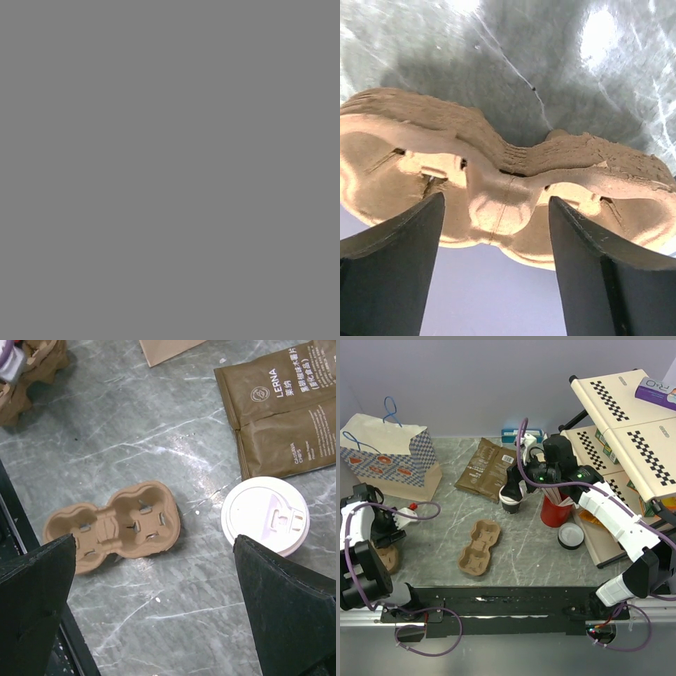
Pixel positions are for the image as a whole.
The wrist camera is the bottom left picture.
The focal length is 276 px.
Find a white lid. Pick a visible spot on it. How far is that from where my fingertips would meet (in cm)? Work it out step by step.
Where the fingertips would meet: at (155, 540), depth ~ 14.9 cm
White lid: at (265, 516), depth ~ 28.3 cm
Forward = object depth - fingertip depth = 28.3 - 14.9 = 13.4 cm
Right of the fingertips ~ 10.8 cm
Down from the fingertips ~ -0.9 cm
Distance = sqrt(forward**2 + right**2 + down**2) = sqrt(13.4**2 + 10.8**2 + (-0.9)**2) = 17.2 cm
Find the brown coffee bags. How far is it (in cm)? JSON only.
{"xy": [299, 410], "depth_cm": 37.9}
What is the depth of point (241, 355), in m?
0.448
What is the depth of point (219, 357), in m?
0.457
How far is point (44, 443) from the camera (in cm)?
51.1
